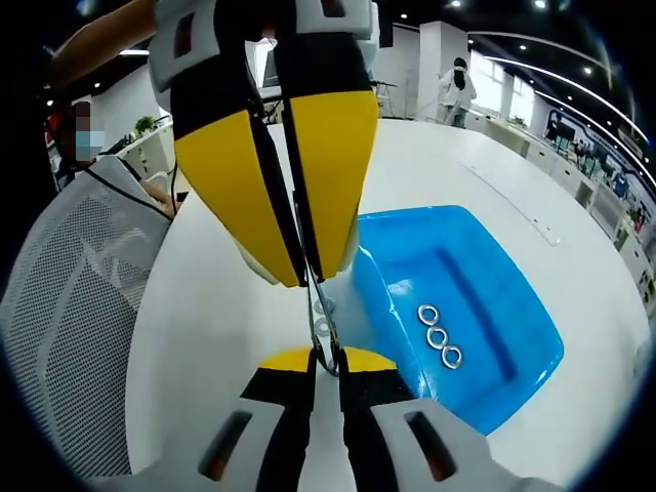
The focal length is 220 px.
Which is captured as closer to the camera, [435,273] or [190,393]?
[190,393]

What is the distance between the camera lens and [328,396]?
11.8 centimetres

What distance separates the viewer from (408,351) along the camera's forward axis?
93 mm

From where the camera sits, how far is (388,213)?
6.53 inches

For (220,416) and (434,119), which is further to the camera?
(434,119)

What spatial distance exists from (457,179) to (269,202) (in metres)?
0.404

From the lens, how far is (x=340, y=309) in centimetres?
16.6

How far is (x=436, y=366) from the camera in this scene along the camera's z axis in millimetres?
125

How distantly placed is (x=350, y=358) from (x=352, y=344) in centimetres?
5.7

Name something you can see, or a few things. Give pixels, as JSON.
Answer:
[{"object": "tweezers", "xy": [312, 314]}]

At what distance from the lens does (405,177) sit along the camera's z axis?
33.1cm

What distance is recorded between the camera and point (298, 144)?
4.5cm

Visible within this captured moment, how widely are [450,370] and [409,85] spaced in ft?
15.904

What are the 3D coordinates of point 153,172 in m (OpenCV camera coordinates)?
(-2.774, -1.227, 2.408)

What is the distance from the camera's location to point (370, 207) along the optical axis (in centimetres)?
26.6

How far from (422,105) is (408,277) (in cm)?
427.3

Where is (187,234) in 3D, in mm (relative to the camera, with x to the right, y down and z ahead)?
(-186, -22, 239)

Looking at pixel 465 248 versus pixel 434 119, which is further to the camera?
pixel 434 119
